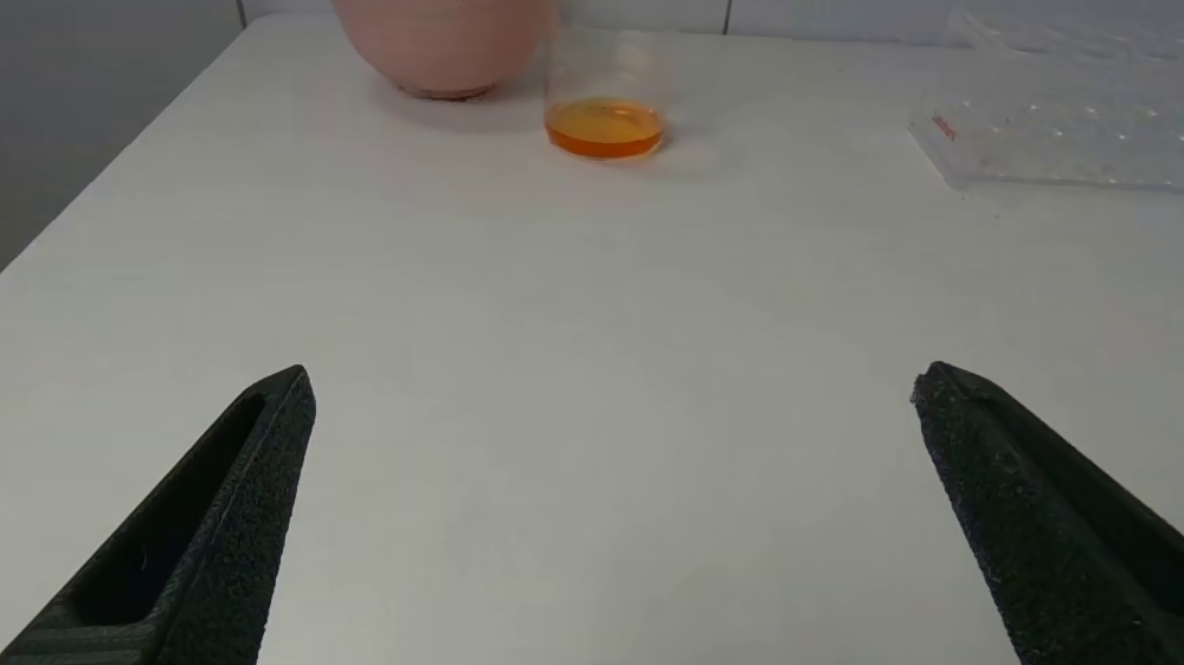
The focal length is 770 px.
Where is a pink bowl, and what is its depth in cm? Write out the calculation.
Position in the image: (446, 44)
Opposite edges: (353, 46), (536, 46)
Size in the image = 536 - 353 = 183 px
Actual size ~ 11.6 cm
Distance from the camera = focal length * actual size / size in the image = 770 * 11.6 / 183 = 48.8 cm
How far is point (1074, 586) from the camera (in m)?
0.082
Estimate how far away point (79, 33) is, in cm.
65.2
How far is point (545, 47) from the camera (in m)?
0.575
